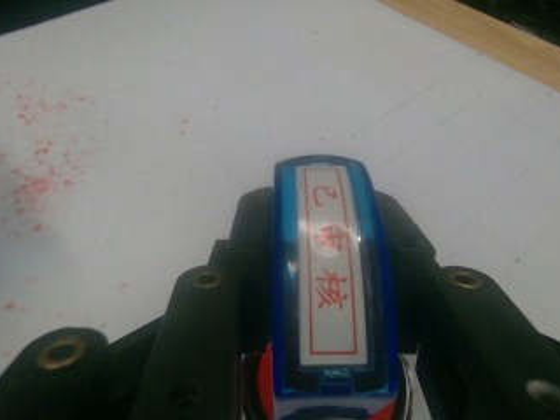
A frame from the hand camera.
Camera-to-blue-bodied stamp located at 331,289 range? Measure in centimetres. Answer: around 7.6 cm
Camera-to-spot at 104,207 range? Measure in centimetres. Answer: around 21.7 cm
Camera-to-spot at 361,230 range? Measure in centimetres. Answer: around 8.1 cm
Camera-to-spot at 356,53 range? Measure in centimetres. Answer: around 30.6 cm
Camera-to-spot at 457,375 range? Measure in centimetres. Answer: around 5.8 cm
